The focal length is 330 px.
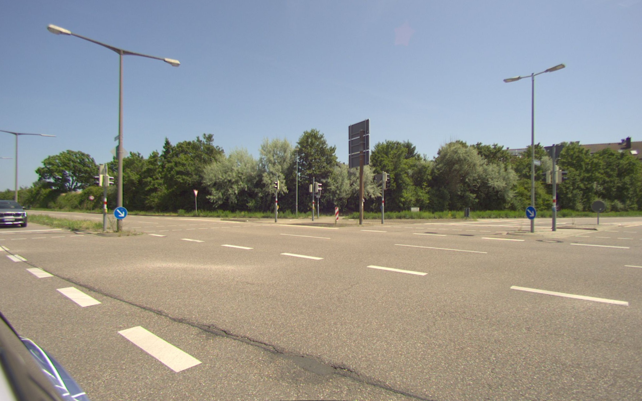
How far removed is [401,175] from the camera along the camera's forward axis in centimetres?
3970

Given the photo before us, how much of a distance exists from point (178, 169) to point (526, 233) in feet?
125

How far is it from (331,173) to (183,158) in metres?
19.5

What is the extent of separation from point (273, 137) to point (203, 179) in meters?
10.6

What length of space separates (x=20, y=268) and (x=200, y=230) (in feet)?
31.6

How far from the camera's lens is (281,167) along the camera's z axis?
38.7 meters

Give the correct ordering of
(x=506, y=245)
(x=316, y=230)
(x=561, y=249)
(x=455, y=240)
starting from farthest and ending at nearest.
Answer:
(x=316, y=230)
(x=455, y=240)
(x=506, y=245)
(x=561, y=249)

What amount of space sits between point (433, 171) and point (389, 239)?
3378 cm

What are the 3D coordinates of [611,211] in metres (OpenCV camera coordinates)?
(43.78, 1.78, 49.39)

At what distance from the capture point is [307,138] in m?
38.6

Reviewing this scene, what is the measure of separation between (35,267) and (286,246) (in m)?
6.29

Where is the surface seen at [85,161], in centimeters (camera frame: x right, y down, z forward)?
(-5386, -858, 7793)

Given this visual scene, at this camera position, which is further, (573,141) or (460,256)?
(573,141)

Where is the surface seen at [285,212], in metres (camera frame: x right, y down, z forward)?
(-3.47, 1.47, 38.11)

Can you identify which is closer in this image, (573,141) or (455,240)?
(455,240)

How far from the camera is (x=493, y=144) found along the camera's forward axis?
45.2 m

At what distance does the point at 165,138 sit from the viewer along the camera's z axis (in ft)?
165

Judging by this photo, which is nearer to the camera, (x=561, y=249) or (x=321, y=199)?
(x=561, y=249)

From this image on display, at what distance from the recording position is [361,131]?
21.9 meters

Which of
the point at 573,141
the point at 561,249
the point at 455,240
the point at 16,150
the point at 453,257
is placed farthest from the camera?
the point at 573,141

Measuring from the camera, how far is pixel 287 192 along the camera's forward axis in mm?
36987

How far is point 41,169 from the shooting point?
72743mm

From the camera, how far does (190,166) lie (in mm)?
42278
